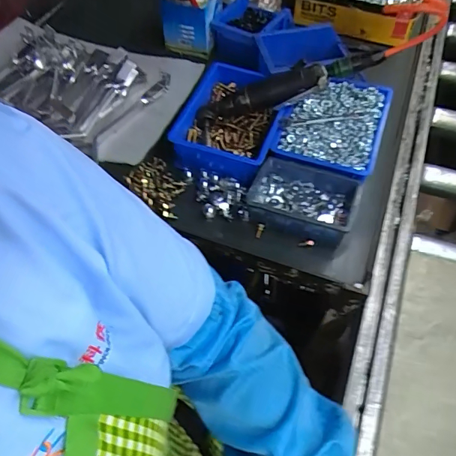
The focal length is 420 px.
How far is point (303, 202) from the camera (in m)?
0.574
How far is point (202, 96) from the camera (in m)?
0.646
